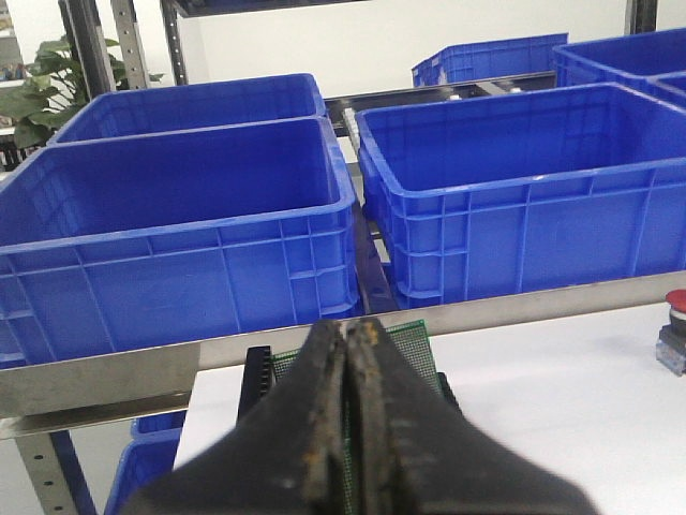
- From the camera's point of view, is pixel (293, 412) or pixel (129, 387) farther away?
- pixel (129, 387)
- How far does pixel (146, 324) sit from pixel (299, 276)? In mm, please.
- approx 179 millimeters
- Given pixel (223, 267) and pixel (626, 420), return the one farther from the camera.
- The more distant is pixel (223, 267).
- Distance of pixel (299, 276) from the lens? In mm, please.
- I'd estimate 571 millimeters.
